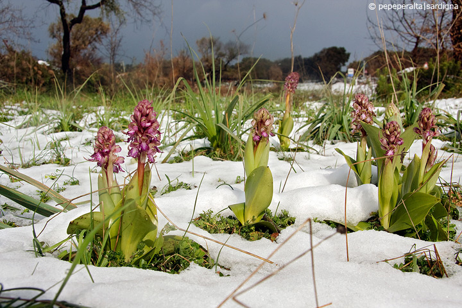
How wide does the hand have to open to take the green leaf seen at (134, 228)? (Unit: inches) Roughly 2.7 in.
How wide must the gripper open to fit around the thick green leaf seen at (387, 194)? (Unit: inches) Best guess: 1.9 in.
Give me the width of the purple flower spike seen at (144, 132), please. (Unit: inches) Around 2.7 in across.
distance from camera to the thick green leaf seen at (387, 194)? (Unit: inches) About 32.4 in.
What's your best estimate of how long the thick green leaf seen at (387, 194) is? (Unit: inches) Probably 6.4 in.
